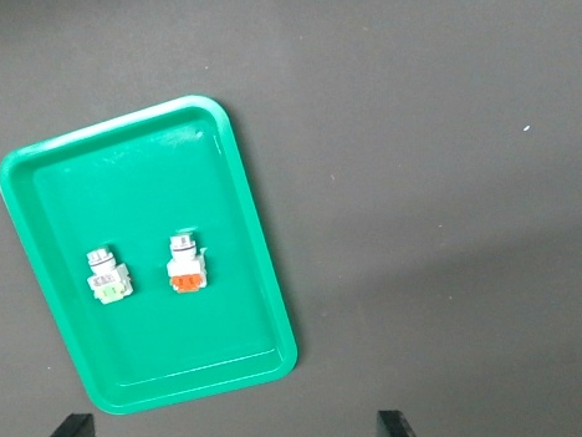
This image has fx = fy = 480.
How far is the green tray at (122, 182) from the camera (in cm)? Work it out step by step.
Physical size: about 33.0 cm
Edges: (104, 123), (190, 398)
Size in the image = sqrt((190 - 104)^2 + (398 - 123)^2) = 288 px
Depth = focal length * physical size / size in the image = 480 * 33.0 / 288 = 55.0 cm
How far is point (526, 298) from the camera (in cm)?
55.5
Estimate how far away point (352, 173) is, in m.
0.527
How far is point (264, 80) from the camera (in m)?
0.505
